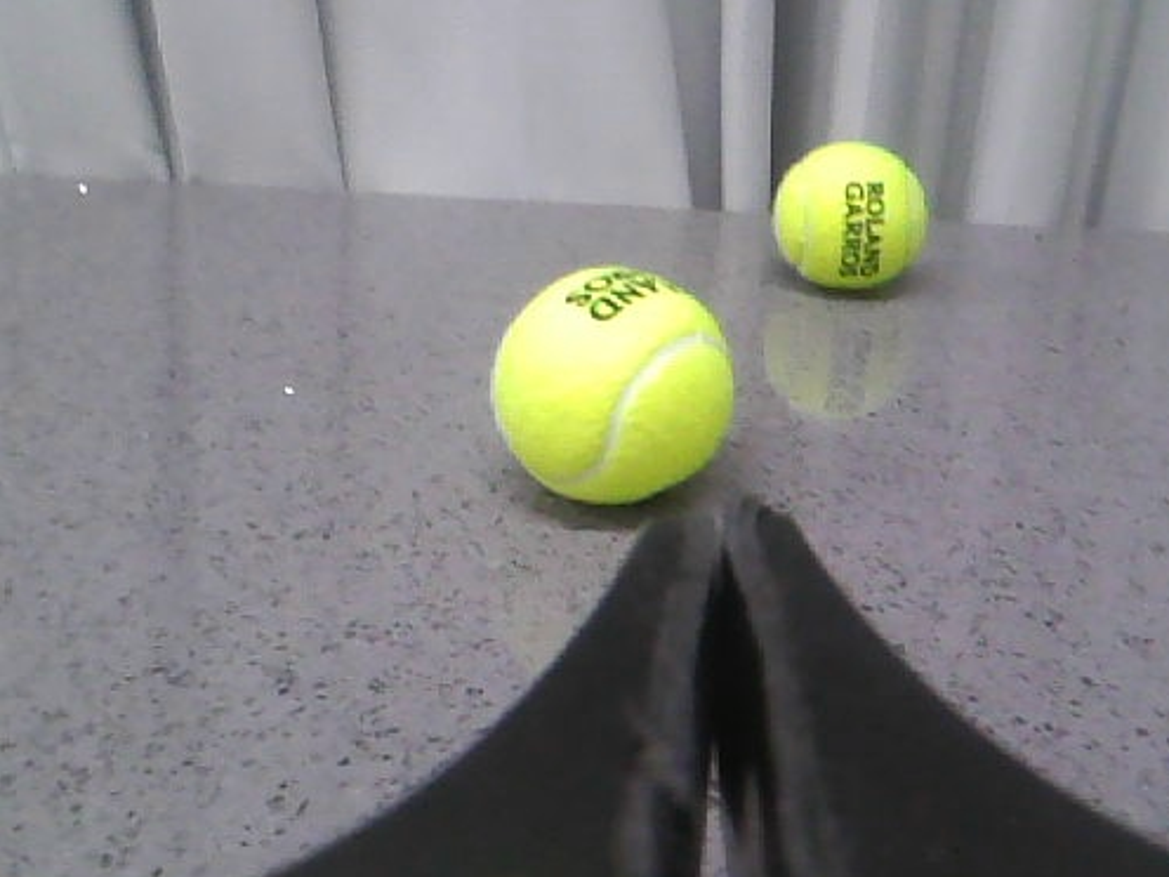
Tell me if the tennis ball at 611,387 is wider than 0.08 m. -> no
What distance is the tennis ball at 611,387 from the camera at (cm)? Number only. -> 29.8
